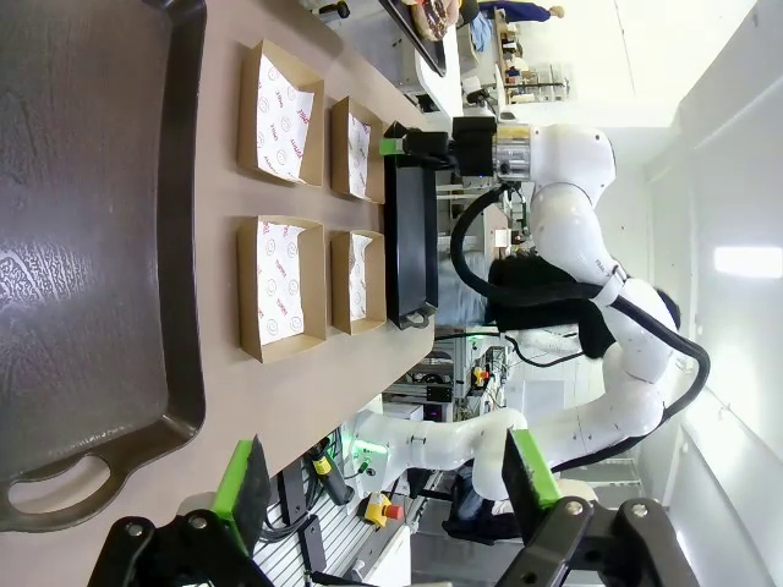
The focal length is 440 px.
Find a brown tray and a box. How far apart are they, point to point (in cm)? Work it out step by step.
Brown tray: at (102, 382), depth ≈ 26.7 cm
Box: at (311, 241), depth ≈ 52.0 cm
Offset across the image ≈ 17.0 cm
Depth offset = 52.0 − 26.7 = 25.3 cm
Distance = √(offset across the image² + depth offset²) = √(17.0² + 25.3²) = 30.5 cm
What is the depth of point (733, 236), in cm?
234.8
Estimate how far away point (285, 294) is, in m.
0.501
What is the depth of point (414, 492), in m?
2.688
